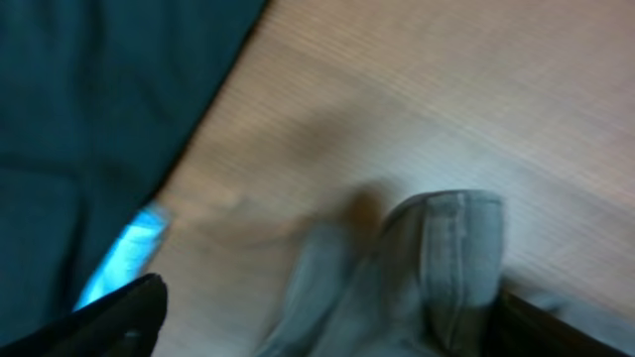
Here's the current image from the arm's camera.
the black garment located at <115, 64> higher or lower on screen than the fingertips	higher
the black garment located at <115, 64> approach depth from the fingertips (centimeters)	10
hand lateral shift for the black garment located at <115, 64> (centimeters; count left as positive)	10
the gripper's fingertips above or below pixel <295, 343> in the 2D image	above
